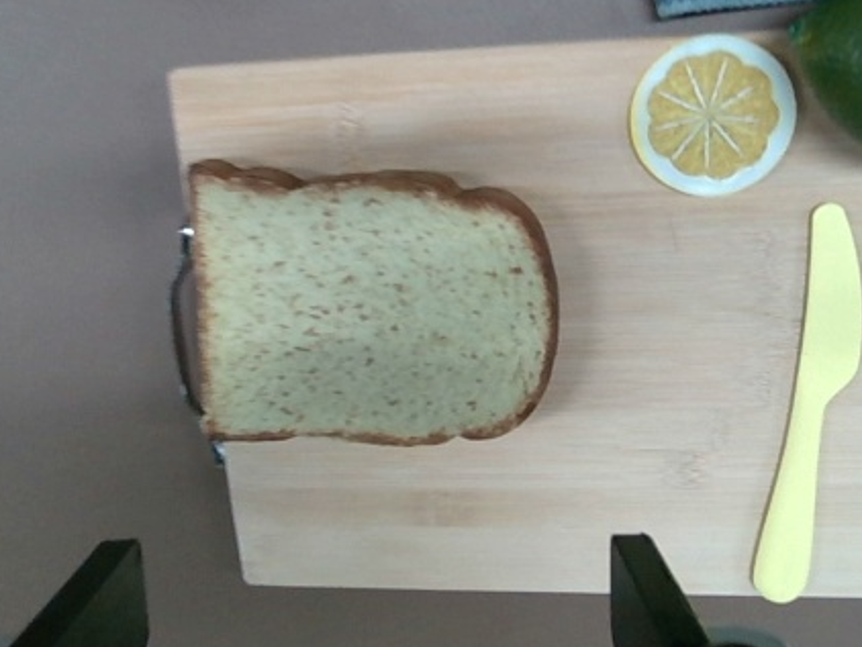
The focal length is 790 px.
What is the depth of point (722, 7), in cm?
27.9
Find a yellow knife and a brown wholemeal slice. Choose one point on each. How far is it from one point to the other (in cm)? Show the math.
Yellow knife: pixel (809, 401), depth ≈ 31.2 cm
Brown wholemeal slice: pixel (370, 305), depth ≈ 31.1 cm
Gap across the image ≈ 17.8 cm
Depth gap = 31.2 − 31.1 = 0.1 cm
Total distance = √(gap across the image² + depth gap²) = √(17.8² + 0.1²) = 17.8 cm
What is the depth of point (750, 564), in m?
0.338
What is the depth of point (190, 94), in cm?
31.0
